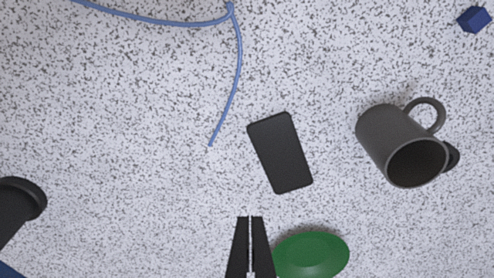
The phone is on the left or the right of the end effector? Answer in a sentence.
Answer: Relative to my fingers, the phone is on my right.
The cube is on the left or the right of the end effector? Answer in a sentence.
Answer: Relative to my fingers, the cube is on my right.
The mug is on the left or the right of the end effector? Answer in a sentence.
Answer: Relative to my fingers, the mug is on my right.
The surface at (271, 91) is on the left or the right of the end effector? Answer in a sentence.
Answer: Relative to my fingers, the surface at (271, 91) is on my right.
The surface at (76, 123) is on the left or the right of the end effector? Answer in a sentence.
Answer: Relative to my fingers, the surface at (76, 123) is on my left.
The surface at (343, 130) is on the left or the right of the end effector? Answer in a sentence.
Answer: Relative to my fingers, the surface at (343, 130) is on my right.
